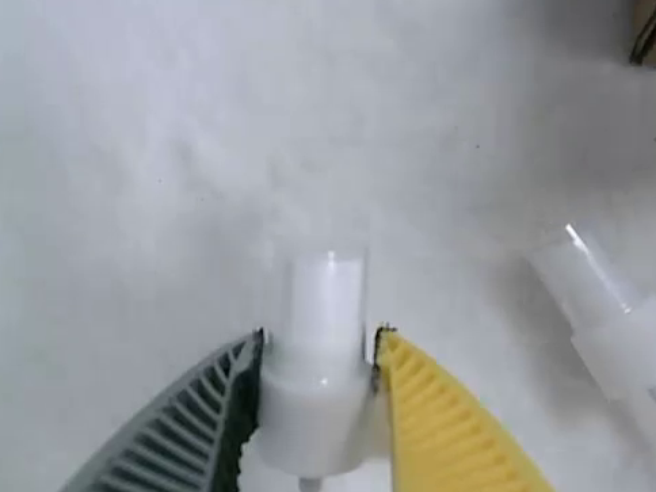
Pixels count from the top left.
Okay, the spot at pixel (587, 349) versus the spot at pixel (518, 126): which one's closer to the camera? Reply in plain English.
The spot at pixel (587, 349), by the look of it.
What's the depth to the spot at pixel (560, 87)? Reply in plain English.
Its depth is about 17.1 cm.
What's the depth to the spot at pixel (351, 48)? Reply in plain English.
Somewhere near 18.7 cm.
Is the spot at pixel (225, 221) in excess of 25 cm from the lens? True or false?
false
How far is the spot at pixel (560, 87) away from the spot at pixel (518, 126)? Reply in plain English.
About 1.6 cm, straight-line.
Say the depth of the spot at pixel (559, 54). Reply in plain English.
The camera is 17.3 cm from the spot at pixel (559, 54).
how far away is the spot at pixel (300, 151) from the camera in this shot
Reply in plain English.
Its depth is about 18.5 cm.
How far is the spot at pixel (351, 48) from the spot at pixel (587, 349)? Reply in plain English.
Around 10.9 cm, point to point.
